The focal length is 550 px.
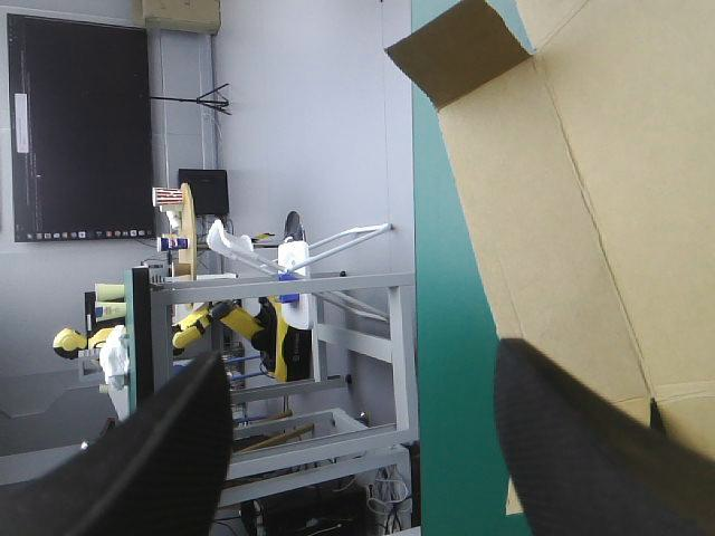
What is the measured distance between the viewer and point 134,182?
6010 mm

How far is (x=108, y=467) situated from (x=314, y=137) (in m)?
3.712

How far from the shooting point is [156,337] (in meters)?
2.019

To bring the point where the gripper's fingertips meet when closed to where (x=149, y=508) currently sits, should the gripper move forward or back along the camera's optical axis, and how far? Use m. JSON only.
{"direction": "back", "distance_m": 0.042}

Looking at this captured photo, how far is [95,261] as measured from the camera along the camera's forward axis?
19.002 ft

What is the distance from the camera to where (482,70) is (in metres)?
0.466

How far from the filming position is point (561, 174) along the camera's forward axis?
1.431 feet

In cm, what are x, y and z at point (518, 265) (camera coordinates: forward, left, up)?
(47.2, -14.1, -2.1)

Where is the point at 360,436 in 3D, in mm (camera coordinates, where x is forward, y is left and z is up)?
(1790, -22, -632)

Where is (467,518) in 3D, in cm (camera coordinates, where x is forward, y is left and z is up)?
(57.6, -11.8, -28.8)

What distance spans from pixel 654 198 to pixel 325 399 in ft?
8.168

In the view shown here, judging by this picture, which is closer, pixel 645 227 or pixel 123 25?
pixel 645 227

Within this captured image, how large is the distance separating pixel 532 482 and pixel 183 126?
6.637 meters

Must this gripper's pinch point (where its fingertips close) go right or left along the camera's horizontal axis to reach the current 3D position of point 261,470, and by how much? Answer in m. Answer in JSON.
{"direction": "left", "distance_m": 0.275}

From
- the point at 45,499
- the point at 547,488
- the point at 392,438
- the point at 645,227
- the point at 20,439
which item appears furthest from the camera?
the point at 20,439

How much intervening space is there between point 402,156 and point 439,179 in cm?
202.8

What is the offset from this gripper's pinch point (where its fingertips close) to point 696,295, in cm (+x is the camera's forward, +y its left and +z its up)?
(22.1, -20.8, -0.2)

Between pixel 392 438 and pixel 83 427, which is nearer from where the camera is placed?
pixel 392 438

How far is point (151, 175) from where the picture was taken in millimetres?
6085

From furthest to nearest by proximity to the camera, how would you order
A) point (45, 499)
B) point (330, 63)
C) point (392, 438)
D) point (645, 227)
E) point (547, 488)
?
point (330, 63), point (392, 438), point (645, 227), point (547, 488), point (45, 499)

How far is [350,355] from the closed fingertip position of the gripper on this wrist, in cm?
240.7

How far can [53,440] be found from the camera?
18.118 ft

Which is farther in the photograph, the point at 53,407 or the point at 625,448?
the point at 53,407

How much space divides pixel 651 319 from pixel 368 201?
102.45 inches

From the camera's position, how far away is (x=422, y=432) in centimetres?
65.3

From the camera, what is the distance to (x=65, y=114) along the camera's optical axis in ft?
19.144

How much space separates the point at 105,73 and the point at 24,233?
1911mm
